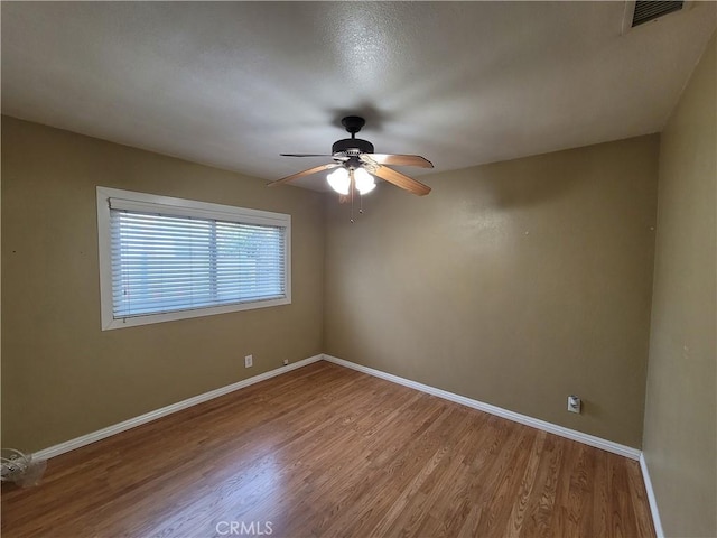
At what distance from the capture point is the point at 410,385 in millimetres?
3455

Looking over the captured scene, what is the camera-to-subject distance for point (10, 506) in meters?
1.76

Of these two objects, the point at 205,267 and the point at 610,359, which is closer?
the point at 610,359

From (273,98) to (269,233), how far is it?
2.05m

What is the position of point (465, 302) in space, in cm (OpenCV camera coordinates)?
(108, 33, 305)

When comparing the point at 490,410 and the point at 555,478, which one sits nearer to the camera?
the point at 555,478

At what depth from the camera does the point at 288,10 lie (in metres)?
1.12

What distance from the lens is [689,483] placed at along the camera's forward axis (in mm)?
1271

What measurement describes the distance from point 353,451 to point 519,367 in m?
1.64

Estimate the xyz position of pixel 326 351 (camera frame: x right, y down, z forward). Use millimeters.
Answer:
(-453, 1169, 4293)

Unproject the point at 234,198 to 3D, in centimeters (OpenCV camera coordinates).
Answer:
(-131, -74, 320)

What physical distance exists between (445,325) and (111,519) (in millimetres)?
2855

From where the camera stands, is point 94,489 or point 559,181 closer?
point 94,489

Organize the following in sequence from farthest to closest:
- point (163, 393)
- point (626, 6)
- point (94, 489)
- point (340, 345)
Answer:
1. point (340, 345)
2. point (163, 393)
3. point (94, 489)
4. point (626, 6)

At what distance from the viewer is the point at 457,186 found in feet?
10.00

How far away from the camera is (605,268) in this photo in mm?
2322

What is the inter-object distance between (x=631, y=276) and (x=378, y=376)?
2.64m

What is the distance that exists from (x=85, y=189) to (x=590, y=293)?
3986mm

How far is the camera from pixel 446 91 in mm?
1641

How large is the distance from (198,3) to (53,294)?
2.26 meters

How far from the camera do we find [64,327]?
7.32 feet

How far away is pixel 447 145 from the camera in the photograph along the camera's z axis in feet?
7.93

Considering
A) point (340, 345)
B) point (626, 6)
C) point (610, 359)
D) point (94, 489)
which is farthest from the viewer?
point (340, 345)
